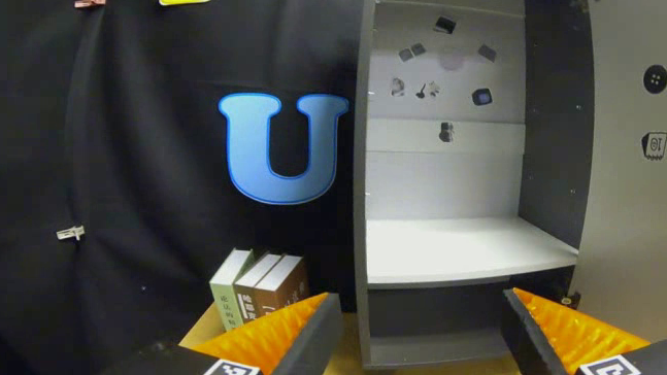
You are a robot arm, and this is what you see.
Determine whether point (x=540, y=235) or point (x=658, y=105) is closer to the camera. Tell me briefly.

Looks like point (x=658, y=105).

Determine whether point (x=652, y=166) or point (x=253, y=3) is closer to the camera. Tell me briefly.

Looks like point (x=652, y=166).

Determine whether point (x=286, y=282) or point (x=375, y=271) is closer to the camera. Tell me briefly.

Looks like point (x=375, y=271).

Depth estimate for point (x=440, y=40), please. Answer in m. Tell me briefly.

About 0.625 metres.

